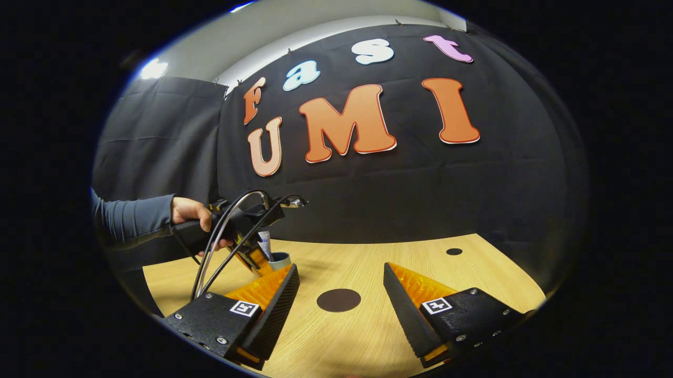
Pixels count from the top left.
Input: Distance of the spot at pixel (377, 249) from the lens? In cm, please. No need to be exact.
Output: Depth: 57 cm.
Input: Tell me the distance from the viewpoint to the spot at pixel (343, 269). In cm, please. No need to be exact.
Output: About 45 cm.
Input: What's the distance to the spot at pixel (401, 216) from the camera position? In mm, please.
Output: 562 mm or so.
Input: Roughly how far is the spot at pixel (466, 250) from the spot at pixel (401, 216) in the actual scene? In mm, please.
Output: roughly 270 mm
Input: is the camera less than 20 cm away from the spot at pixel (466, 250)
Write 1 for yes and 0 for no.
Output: 0
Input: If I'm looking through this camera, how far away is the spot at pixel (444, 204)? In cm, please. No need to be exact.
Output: The spot at pixel (444, 204) sits about 49 cm away.
